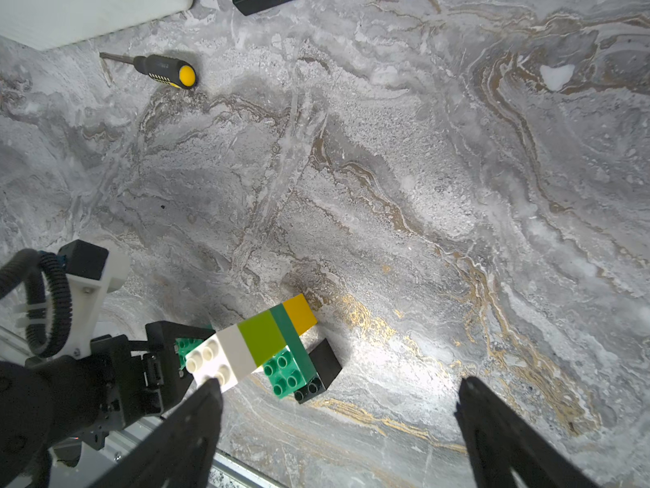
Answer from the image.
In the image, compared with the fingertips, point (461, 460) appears lower.
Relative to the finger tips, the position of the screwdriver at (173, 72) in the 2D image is higher.
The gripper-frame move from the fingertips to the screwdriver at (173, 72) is 0.186 meters to the left, 0.106 meters up and 0.272 meters forward.
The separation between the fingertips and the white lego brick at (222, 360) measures 0.109 meters.
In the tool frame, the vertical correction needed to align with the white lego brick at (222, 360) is 0.051 meters down.
